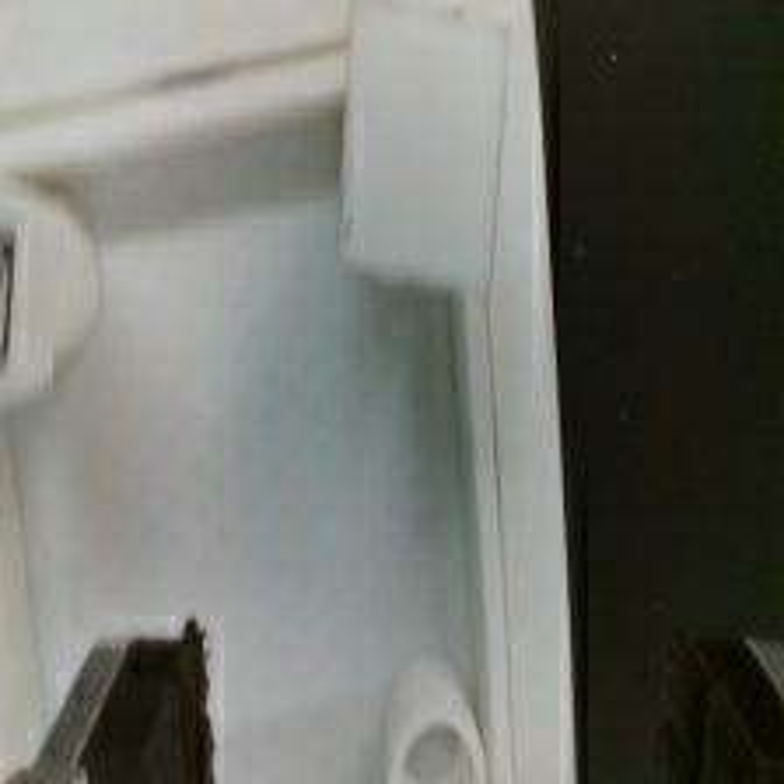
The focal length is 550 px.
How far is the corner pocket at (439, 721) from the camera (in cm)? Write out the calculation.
True size ≈ 3.1 cm
Opposite edges: (386, 721), (474, 721)
Size in the image = 474 − 386 = 88 px
Distance from the camera = focal length × true size / size in the image = 550 × 3.1 / 88 = 19.4 cm
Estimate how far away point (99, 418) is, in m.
0.189
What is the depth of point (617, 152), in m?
0.202
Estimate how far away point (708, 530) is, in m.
0.215
